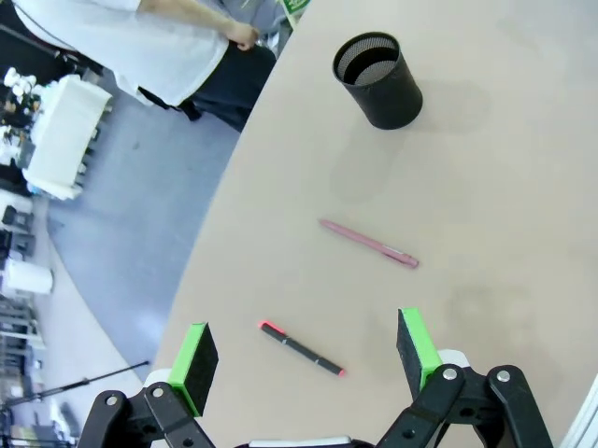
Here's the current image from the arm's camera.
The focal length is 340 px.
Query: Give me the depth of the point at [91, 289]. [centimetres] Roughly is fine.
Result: 270 cm
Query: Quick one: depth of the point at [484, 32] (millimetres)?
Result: 370 mm
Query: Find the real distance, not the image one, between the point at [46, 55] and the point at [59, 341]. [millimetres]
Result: 4671 mm
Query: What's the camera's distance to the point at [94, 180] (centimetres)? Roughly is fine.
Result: 314 cm
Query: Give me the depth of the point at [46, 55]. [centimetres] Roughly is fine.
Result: 404 cm
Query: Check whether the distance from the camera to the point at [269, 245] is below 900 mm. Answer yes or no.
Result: yes
